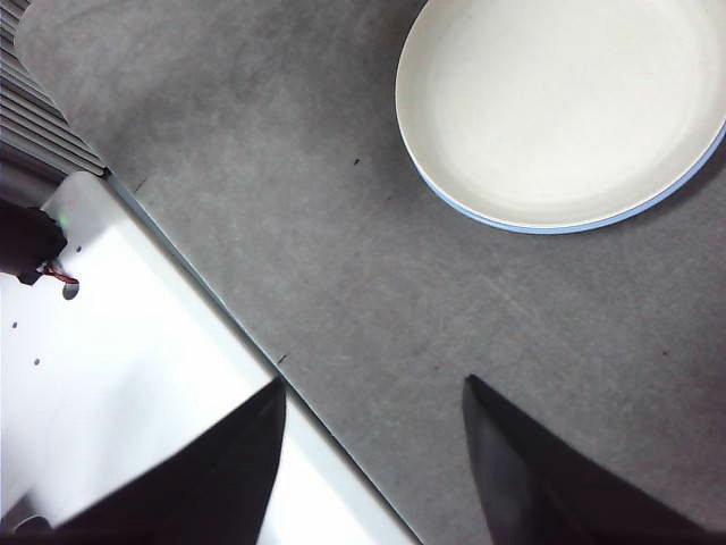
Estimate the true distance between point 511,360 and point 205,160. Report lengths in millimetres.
301
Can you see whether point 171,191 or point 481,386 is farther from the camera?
point 171,191
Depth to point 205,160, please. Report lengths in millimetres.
441
